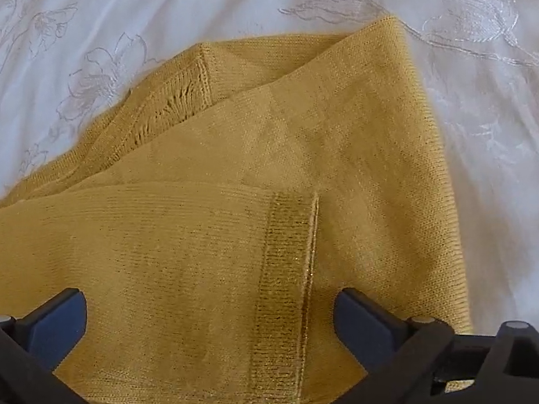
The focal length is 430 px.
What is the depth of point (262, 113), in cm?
17.6
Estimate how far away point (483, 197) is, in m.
0.13
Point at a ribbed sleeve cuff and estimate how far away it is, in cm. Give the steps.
Pixel: (285, 309)
Endpoints: (256, 302), (306, 306)
Size in pixels = √((306 − 256)² + (306 − 302)²) = 50 px
True size ≈ 1.8 cm
Distance = focal length × true size ÷ size in pixels = 430 × 1.8 ÷ 50 = 15.5 cm
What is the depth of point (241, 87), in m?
0.19
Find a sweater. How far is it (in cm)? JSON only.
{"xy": [178, 233], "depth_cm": 17.5}
